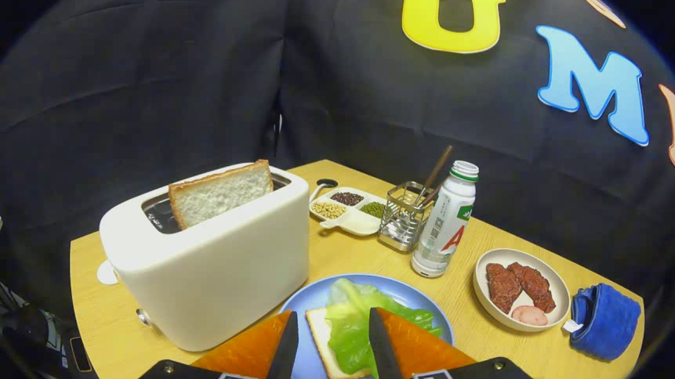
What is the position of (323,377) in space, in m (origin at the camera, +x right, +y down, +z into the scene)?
(-0.013, 0.209, 0.187)

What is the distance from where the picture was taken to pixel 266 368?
0.240ft

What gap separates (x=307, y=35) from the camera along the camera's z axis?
29.37 inches

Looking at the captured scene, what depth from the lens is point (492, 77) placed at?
1.637 feet

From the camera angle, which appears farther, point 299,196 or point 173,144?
point 173,144

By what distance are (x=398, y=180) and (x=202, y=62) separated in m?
0.76

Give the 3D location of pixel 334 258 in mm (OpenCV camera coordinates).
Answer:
(-5, 125, 397)

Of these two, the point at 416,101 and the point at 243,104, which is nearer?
the point at 416,101

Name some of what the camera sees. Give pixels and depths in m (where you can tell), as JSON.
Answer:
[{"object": "leafy greens", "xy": [360, 324]}, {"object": "toaster", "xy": [208, 265], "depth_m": 0.175}, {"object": "bread", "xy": [328, 356], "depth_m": 0.203}]

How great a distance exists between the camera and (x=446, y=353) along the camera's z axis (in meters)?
0.08

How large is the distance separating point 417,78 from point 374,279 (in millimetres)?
588

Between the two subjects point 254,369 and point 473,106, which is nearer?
point 254,369

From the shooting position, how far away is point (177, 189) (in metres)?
0.19

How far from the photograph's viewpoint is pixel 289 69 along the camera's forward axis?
840mm

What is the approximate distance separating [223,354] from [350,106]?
2.548ft

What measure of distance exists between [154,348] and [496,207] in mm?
766

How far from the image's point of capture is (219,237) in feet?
0.59

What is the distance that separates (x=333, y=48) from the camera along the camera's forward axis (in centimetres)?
71.2
